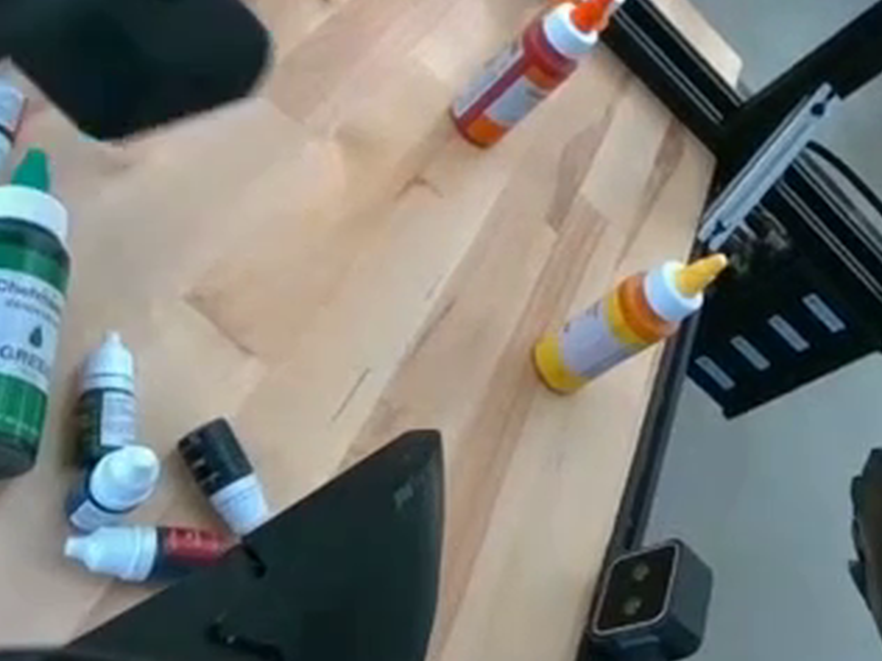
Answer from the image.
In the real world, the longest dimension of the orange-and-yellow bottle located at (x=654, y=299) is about 11.4 centimetres.
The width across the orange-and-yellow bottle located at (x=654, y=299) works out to 3.3 centimetres.
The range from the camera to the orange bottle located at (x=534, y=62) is 48.2 centimetres.
